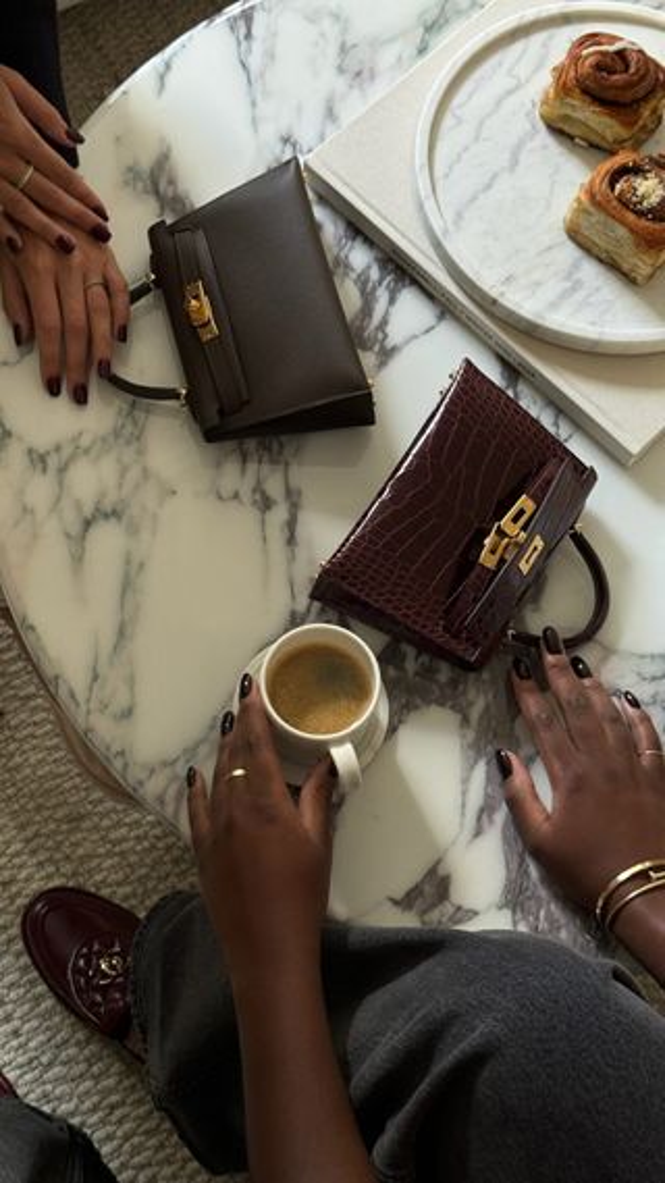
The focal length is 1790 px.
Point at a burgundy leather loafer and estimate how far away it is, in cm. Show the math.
Position in the image: (84, 955)
Opposite edges: (52, 888), (123, 1038)
Size in pixels = sqrt((123 - 52)**2 + (1038 - 888)**2) = 166 px
Real size ~ 14.4 cm
Distance from the camera = focal length * real size / size in pixels = 1790 * 14.4 / 166 = 155.3 cm
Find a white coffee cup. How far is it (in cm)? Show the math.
Position in the image: (321, 739)
Opposite edges: (308, 624), (343, 791)
Size in pixels = sqrt((343 - 308)**2 + (791 - 624)**2) = 171 px
Real size ~ 10.6 cm
Distance from the camera = focal length * real size / size in pixels = 1790 * 10.6 / 171 = 111.0 cm
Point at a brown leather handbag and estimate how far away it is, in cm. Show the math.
Position in the image: (466, 529)
Opposite edges: (391, 633), (541, 425)
Size in pixels = sqrt((541 - 391)**2 + (633 - 425)**2) = 256 px
Real size ~ 16.5 cm
Distance from the camera = focal length * real size / size in pixels = 1790 * 16.5 / 256 = 115.4 cm
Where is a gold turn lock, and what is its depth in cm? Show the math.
Position in the image: (512, 539)
Opposite edges: (493, 570), (530, 500)
Size in pixels = sqrt((530 - 493)**2 + (570 - 500)**2) = 79 px
Real size ~ 5.1 cm
Distance from the camera = focal length * real size / size in pixels = 1790 * 5.1 / 79 = 115.6 cm
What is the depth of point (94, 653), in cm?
115.0
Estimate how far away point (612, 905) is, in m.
1.110
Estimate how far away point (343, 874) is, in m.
1.114
